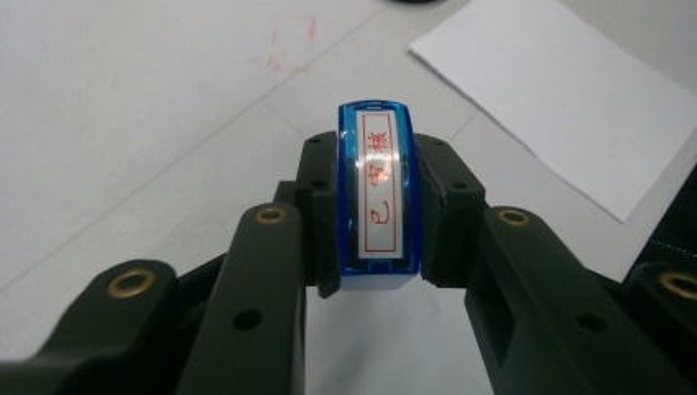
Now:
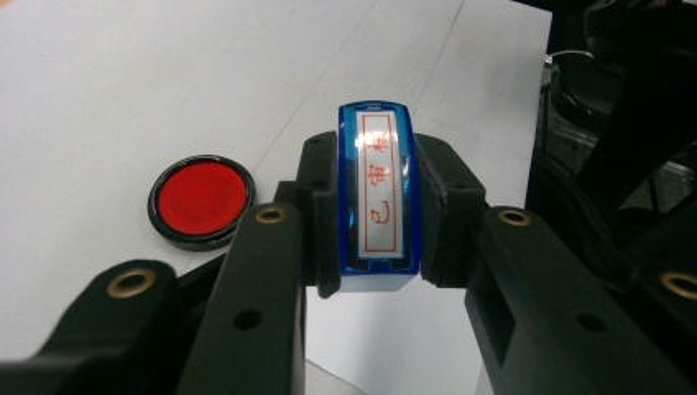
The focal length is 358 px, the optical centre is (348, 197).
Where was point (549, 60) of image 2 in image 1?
out of view
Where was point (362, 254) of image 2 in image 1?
moved
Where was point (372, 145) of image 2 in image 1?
moved
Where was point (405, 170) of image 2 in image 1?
moved
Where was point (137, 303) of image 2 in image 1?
on the gripper
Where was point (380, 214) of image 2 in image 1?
moved
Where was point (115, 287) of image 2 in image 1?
on the gripper
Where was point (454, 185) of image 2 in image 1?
on the gripper
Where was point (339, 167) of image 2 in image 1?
on the gripper
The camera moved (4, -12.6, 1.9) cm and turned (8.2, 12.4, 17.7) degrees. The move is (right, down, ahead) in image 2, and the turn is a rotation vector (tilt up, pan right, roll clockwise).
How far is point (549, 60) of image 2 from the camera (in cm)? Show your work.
In image 1: out of view, so can't triangulate
Estimated depth ≈ 80.7 cm
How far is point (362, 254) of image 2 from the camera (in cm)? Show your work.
In image 1: it moved, so can't triangulate
Estimated depth ≈ 10.0 cm
